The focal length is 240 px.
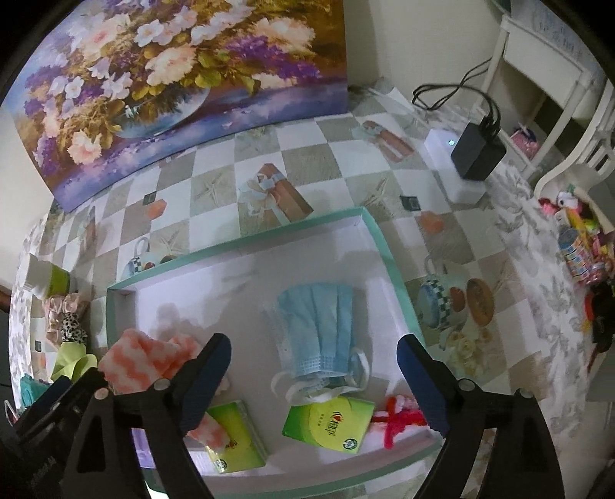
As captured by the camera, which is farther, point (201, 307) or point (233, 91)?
point (233, 91)

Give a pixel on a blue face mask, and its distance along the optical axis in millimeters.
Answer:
(323, 330), 170 millimeters

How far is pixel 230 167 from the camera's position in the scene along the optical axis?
269 millimetres

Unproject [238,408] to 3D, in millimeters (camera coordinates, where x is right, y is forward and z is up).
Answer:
(-58, 160, -112)

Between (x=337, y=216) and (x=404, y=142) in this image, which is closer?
(x=337, y=216)

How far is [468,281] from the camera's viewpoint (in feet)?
0.696

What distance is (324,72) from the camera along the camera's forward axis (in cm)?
24.7

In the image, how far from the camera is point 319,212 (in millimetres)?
239

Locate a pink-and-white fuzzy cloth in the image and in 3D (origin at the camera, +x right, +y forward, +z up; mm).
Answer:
(142,357), at (-106, 113, -55)

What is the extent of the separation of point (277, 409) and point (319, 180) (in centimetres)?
23.6

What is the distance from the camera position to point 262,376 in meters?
0.186

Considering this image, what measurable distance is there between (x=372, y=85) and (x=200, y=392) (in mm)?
498

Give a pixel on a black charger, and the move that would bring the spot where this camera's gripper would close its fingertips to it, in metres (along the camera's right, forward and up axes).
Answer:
(473, 154), offset (0.177, 0.062, 0.165)

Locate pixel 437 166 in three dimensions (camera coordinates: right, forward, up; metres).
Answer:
(0.169, 0.261, 0.140)

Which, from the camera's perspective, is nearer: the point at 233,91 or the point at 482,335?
the point at 482,335

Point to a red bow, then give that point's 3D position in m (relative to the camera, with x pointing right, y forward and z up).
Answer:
(400, 418), at (0.070, 0.150, -0.117)

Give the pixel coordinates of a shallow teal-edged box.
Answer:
[388,246]

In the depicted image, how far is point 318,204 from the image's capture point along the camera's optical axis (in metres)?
0.243

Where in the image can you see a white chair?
(583,152)

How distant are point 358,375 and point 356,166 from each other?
0.226 metres

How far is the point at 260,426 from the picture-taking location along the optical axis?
170 mm

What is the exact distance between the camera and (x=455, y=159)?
22.6 cm

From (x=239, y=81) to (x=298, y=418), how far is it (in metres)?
0.389
